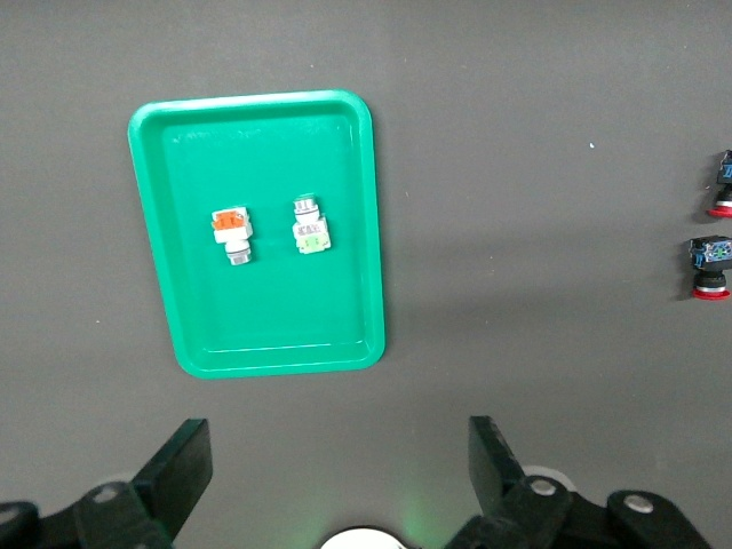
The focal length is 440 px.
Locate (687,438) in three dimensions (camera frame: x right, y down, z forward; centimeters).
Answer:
(46.4, 23.2, 64.0)

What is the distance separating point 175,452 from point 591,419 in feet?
2.105

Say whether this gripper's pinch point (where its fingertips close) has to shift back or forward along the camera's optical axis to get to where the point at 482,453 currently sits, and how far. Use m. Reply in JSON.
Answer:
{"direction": "back", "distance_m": 0.033}

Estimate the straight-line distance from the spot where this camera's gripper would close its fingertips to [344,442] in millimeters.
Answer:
496

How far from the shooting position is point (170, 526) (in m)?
0.119

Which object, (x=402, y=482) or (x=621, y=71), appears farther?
(x=402, y=482)

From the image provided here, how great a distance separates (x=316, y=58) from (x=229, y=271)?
0.878 feet

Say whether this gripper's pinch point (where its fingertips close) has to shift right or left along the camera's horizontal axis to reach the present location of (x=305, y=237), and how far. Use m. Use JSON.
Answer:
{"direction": "left", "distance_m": 0.062}

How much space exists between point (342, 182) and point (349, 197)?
0.062ft

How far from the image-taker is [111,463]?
24.99 inches

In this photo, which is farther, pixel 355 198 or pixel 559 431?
pixel 559 431

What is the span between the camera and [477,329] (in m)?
0.582

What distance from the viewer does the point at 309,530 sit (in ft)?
2.221

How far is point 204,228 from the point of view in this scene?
0.533 metres

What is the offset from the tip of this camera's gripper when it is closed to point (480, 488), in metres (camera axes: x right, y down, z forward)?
(0.044, 0.002, -0.030)

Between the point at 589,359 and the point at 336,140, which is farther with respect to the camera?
the point at 589,359

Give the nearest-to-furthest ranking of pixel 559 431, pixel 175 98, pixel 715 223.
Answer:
pixel 175 98
pixel 715 223
pixel 559 431

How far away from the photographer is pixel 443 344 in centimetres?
58.8

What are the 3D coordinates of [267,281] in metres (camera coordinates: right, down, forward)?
(-0.128, 0.003, 0.556)

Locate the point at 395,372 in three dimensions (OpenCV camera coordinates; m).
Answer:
(0.035, 0.125, 0.598)

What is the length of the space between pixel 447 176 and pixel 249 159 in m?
0.231

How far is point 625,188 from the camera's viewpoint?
0.529 m

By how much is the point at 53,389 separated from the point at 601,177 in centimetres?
75.9

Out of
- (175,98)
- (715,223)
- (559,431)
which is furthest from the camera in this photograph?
(559,431)

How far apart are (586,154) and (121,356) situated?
2.089ft

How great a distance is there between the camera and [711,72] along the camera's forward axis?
19.40 inches

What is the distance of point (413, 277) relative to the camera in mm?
559
